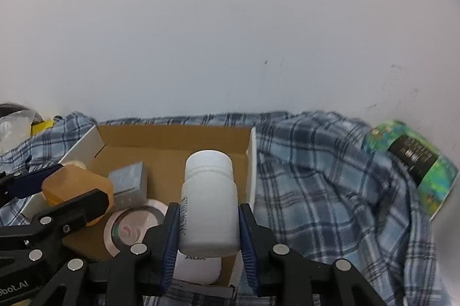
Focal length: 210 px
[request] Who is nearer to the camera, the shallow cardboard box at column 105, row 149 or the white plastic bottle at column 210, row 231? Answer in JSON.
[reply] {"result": "white plastic bottle"}
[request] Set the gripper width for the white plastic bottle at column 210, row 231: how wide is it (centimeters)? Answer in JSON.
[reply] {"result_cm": 3.0}
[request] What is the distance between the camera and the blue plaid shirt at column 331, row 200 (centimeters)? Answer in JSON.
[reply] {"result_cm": 19.4}
